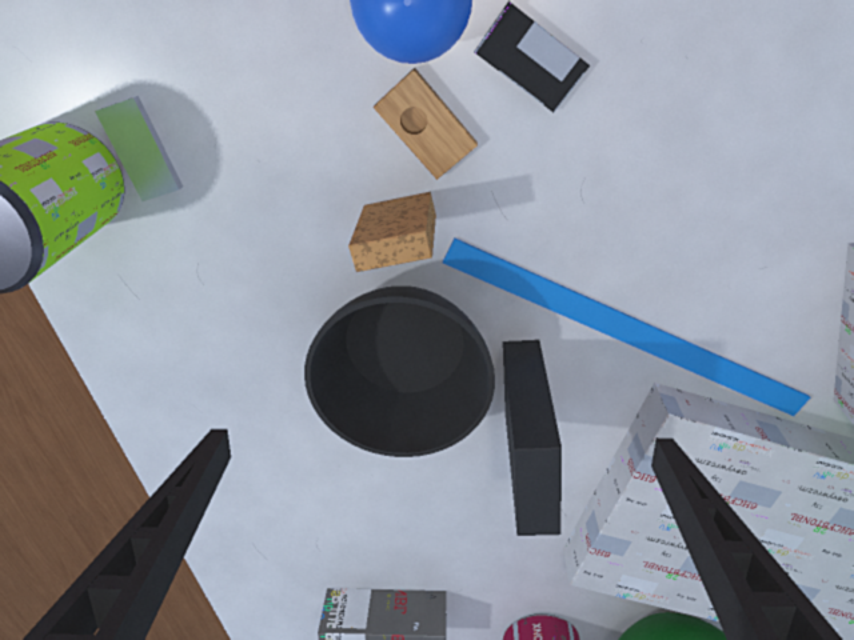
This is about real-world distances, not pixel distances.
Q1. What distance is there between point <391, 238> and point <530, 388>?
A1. Approximately 14 cm.

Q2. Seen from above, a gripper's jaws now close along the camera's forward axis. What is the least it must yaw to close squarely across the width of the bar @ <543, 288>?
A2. Approximately 24 deg.

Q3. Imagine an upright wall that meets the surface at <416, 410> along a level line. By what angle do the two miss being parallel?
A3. Approximately 23 deg.

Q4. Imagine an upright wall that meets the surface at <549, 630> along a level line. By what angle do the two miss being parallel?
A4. Approximately 0 deg.

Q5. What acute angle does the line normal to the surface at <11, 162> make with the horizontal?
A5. Approximately 0 deg.

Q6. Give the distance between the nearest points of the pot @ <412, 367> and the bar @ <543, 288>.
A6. Approximately 2 cm.

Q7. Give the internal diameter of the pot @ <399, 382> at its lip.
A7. Approximately 12 cm.

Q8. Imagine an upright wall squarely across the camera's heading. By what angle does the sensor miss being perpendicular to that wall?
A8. Approximately 28 deg.

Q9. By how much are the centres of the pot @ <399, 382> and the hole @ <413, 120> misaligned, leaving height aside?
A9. Approximately 17 cm.

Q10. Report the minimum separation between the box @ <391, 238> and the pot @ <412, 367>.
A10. Approximately 3 cm.

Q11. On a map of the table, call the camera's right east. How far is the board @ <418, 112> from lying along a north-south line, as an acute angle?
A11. Approximately 46 deg.

